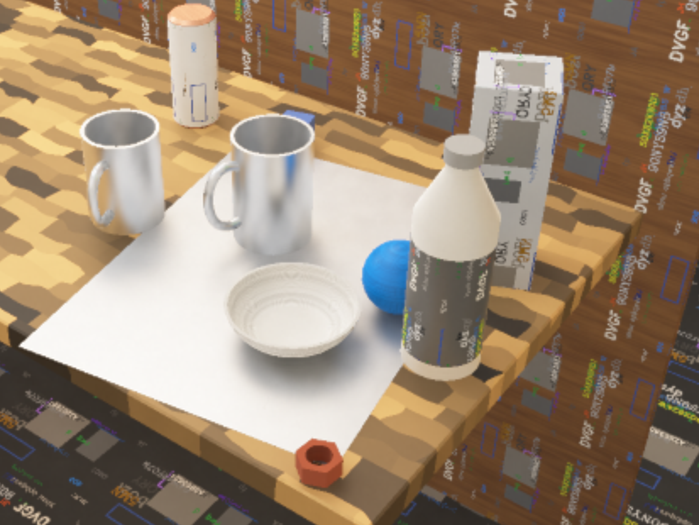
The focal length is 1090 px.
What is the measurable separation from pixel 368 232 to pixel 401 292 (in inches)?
6.11

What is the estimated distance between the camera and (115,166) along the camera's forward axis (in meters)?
1.03

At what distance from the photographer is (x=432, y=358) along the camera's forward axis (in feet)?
3.00

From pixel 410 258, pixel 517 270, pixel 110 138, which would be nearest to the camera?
pixel 410 258

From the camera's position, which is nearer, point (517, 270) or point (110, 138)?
point (517, 270)

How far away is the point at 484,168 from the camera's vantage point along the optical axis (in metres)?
0.96

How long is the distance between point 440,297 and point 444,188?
91mm

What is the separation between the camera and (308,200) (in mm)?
1050

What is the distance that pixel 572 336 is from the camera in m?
1.59

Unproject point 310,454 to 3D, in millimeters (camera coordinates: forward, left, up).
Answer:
(840, 30, -147)

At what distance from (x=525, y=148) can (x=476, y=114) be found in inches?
2.05

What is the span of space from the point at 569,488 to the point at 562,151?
57.9 cm

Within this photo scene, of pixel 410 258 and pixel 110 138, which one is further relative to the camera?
pixel 110 138

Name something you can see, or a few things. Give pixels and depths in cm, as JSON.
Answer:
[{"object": "nut", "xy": [324, 454], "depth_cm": 84.2}, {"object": "bottle", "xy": [451, 266], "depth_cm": 85.7}, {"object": "bowl", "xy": [291, 309], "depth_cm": 98.9}, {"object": "mug", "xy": [268, 185], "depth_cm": 101.3}]

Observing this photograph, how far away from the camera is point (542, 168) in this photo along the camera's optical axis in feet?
3.13

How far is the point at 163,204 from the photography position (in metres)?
1.10

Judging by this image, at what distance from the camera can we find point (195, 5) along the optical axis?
1206 millimetres

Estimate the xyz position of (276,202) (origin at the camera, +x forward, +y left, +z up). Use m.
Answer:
(1.025, 0.068, 0.056)
